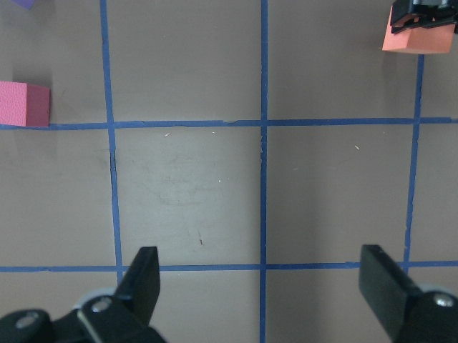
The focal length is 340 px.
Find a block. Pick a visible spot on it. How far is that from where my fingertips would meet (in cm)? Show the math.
Where the fingertips would meet: at (259, 251), depth ≈ 15.9 cm
Block: at (24, 101), depth ≈ 45.9 cm
Ahead = object depth - fingertip depth = 45.9 - 15.9 = 30.0 cm
Right of the fingertips ≈ -30.1 cm
Down from the fingertips ≈ -13.3 cm
Total distance = √(ahead² + right² + down²) = √(30.0² + (-30.1)² + (-13.3)²) = 44.5 cm
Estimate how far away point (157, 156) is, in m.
0.53
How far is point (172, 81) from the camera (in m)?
0.51
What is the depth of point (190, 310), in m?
0.57
